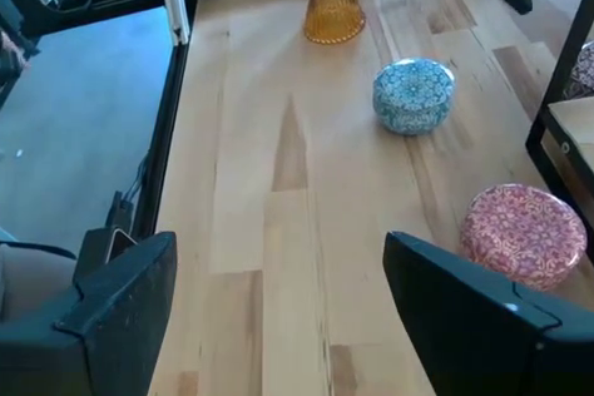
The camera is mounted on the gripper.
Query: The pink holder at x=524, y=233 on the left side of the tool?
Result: no
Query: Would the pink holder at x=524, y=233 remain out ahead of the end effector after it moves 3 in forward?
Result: yes
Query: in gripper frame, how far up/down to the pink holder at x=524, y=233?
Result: 2.3 in down
